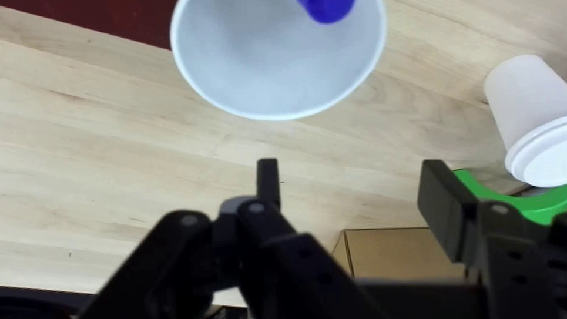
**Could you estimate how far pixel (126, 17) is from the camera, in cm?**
around 28.4 centimeters

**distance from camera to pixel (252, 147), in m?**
around 0.465 meters

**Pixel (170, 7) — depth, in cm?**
around 28.1 centimeters

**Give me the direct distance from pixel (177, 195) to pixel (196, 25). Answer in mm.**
around 364 millimeters

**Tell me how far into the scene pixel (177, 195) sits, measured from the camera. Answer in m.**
around 0.522 meters

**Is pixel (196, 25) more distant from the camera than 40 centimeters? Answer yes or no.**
no

